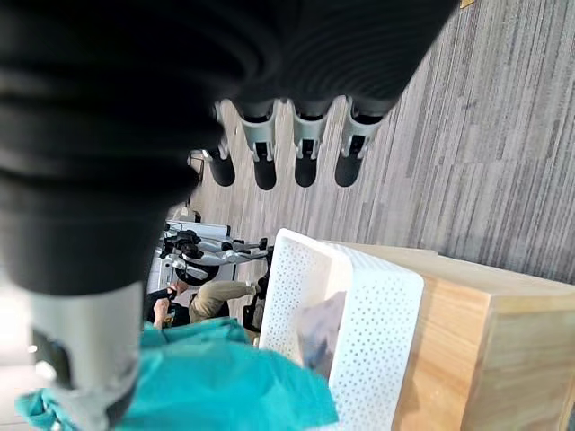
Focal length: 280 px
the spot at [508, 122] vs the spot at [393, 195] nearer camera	the spot at [508, 122]
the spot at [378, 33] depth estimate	75 mm
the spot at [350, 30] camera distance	73 mm
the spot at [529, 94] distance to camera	638 mm
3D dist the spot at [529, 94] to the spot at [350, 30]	835 mm
